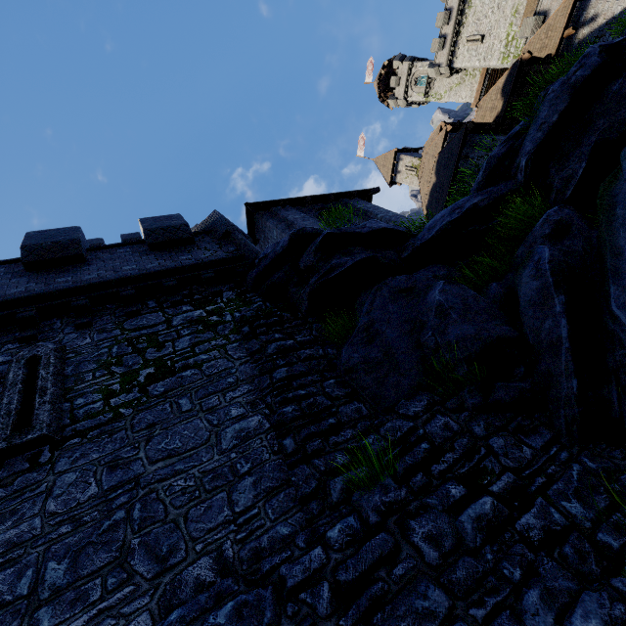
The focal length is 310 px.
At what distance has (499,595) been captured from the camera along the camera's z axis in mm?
3027

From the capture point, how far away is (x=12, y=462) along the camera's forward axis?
4457 mm

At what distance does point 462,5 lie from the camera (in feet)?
127

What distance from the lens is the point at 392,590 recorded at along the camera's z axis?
122 inches

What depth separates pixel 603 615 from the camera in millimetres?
2811

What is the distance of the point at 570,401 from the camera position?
4.38 m

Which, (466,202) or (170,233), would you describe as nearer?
(466,202)

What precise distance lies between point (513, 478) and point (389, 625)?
2185 mm

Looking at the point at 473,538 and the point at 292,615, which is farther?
the point at 473,538

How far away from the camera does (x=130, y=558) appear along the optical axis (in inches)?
141

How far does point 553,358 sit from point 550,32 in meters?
23.1

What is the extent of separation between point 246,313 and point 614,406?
668 cm

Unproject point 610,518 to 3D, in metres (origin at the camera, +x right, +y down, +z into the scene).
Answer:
(3.29, 2.27, 3.46)

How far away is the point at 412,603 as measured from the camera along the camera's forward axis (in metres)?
2.99

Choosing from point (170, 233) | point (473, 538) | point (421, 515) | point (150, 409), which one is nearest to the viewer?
point (473, 538)

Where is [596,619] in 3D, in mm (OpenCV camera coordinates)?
(2525, 2734, 2791)

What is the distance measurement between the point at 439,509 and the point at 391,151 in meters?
39.7

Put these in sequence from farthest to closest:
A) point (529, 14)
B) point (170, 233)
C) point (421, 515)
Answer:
point (529, 14), point (170, 233), point (421, 515)

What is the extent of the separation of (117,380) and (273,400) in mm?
2965

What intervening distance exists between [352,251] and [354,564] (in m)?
5.99

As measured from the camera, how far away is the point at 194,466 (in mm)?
4500

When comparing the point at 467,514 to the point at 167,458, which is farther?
the point at 167,458

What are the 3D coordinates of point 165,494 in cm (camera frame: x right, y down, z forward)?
(-196, 242, 417)
